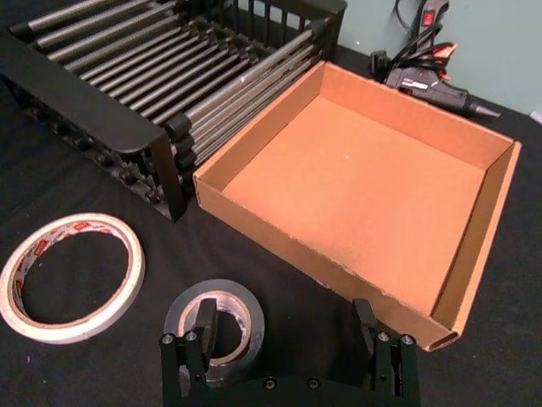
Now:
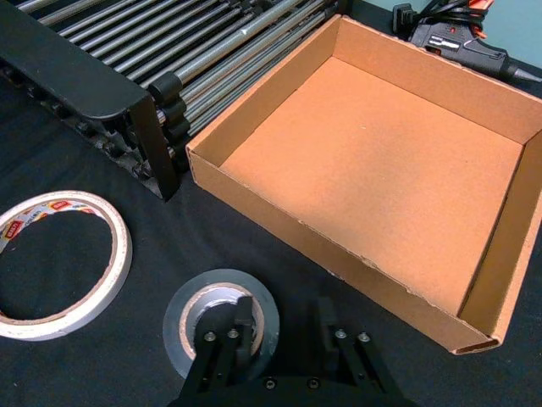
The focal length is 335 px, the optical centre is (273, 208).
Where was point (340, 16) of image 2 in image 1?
[324, 62]
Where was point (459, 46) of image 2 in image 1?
[427, 87]
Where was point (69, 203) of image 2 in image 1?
[89, 224]
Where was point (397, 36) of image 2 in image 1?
[374, 78]
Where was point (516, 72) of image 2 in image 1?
[477, 108]
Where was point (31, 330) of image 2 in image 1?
[59, 333]
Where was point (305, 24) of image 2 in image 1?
[295, 69]
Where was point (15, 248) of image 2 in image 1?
[42, 263]
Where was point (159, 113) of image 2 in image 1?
[172, 147]
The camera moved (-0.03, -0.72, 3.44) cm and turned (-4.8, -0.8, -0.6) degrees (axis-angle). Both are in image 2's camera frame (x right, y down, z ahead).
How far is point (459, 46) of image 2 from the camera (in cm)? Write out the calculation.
In image 1: (427, 87)
Lens distortion: small
Corrected for the turn = (427, 87) rotated by (4.8, 0.8, 0.6) degrees = (440, 55)
Shift in x = 440 - 459 = -19 px
Pixels from centre = 440 - 273 = 167 px
Depth = (focal length * move right - pixels from centre * move ahead) / shift = (335 * (-0.03) - 167 * 3.44) / (-19) = (-10.05 - 574.48) / (-19) = -584.53 / (-19) = 30.8 cm
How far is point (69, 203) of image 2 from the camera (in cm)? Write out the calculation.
In image 1: (89, 224)
Lens distortion: small
Corrected for the turn = (89, 224) rotated by (4.8, 0.8, 0.6) degrees = (95, 194)
Shift in x = 95 - 69 = 26 px
Pixels from centre = 95 - 273 = -178 px
Depth = (focal length * move right - pixels from centre * move ahead) / shift = (335 * (-0.03) - (-178) * 3.44) / 26 = (-10.05 - (-612.32)) / 26 = 602.27 / 26 = 23.2 cm
